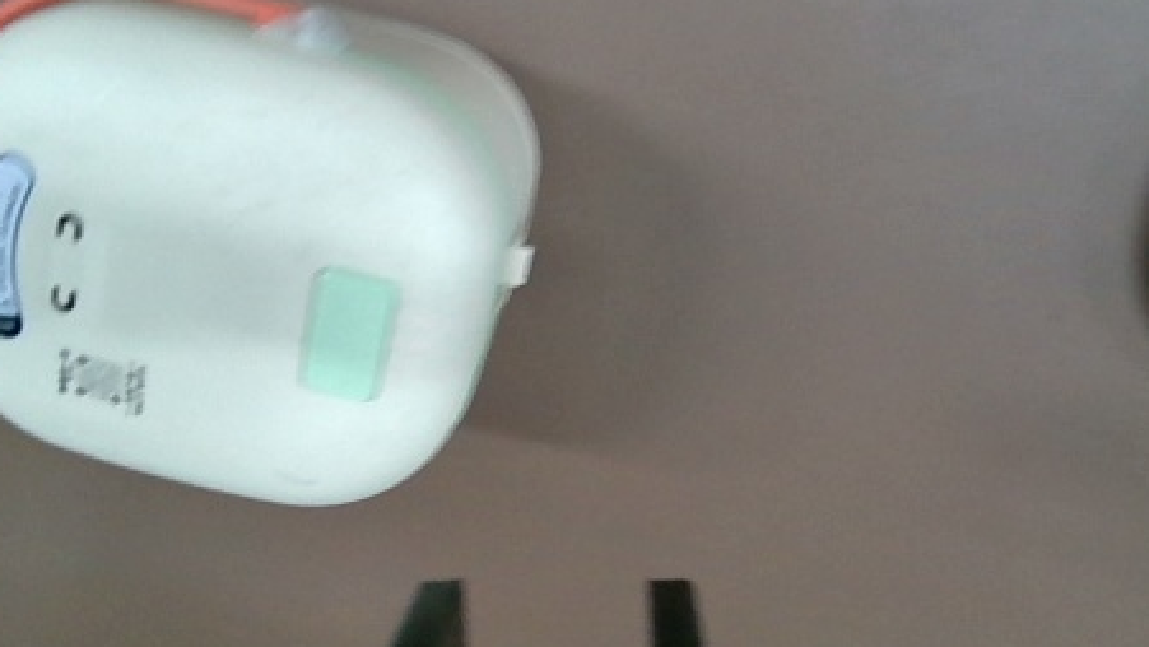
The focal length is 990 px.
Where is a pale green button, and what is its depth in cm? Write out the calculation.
Location: (350, 306)
Edges: (309, 327), (389, 343)
Span in the image = sqrt((389 - 309)^2 + (343 - 327)^2) = 82 px
Real span: about 2.6 cm
Distance = focal length * real span / span in the image = 990 * 2.6 / 82 = 31.4 cm
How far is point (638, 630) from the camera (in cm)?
56.8
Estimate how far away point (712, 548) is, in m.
0.55
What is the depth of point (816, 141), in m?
0.48
